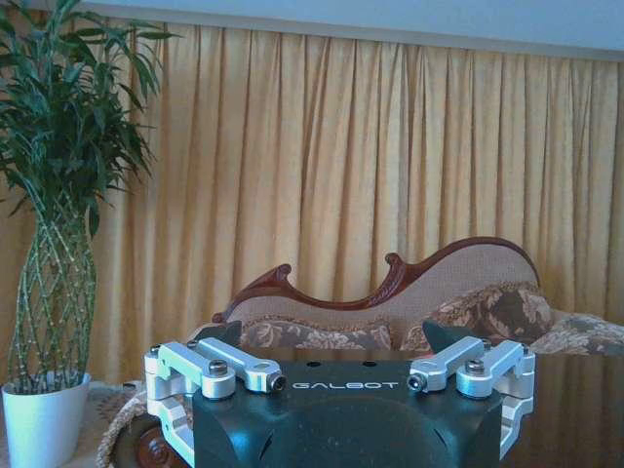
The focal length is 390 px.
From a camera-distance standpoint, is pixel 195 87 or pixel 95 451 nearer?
pixel 95 451

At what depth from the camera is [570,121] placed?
2644mm

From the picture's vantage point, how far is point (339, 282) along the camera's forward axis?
2.526 m

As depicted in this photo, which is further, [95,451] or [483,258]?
[483,258]

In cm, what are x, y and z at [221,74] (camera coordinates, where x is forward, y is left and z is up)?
(244.2, 58.6, 105.2)

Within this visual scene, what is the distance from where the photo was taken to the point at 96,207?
1862mm

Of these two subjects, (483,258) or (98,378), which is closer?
(483,258)

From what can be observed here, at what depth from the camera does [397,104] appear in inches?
99.25

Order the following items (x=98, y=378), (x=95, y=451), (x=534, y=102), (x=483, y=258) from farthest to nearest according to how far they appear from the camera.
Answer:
(x=534, y=102) → (x=98, y=378) → (x=483, y=258) → (x=95, y=451)

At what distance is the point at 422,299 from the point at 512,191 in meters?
1.225

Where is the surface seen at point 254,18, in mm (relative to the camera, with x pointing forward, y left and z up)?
(2329, 358, 1350)

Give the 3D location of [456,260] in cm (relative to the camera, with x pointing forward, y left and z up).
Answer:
(200.0, -74.6, -11.3)

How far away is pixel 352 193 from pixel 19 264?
2.090 m

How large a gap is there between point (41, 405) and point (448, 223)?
95.58 inches

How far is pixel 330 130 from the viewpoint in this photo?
252.2 cm

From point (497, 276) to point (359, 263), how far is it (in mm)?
849

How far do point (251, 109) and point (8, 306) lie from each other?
6.287 ft

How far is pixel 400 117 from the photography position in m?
2.520

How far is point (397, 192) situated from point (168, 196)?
1.461m

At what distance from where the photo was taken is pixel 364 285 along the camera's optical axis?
2.495 meters

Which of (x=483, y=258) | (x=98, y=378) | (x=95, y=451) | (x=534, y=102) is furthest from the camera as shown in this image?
(x=534, y=102)

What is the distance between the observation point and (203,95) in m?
2.431

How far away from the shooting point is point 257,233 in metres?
2.484
